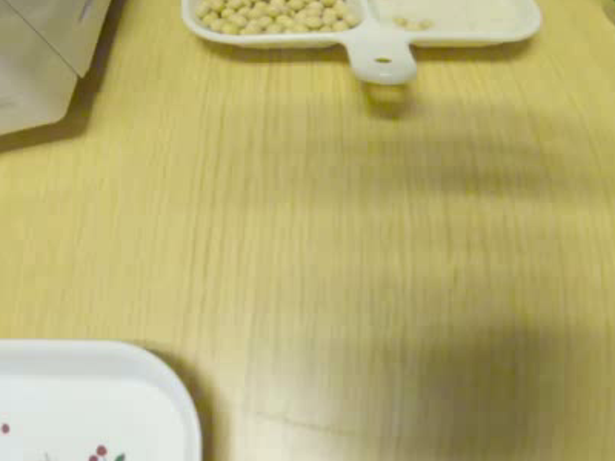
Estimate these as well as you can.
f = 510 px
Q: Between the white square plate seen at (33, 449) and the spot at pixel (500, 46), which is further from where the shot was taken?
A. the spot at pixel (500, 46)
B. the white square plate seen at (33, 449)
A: A.
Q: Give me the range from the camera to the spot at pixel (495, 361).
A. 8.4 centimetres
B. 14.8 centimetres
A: B.
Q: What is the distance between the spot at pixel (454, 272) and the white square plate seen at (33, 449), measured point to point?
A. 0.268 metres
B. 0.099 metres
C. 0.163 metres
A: C.
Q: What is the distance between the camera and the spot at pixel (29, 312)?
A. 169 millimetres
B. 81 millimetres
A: A.
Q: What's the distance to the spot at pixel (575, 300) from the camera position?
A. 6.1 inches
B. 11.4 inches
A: A.
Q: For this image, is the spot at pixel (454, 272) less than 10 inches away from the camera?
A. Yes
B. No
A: A.
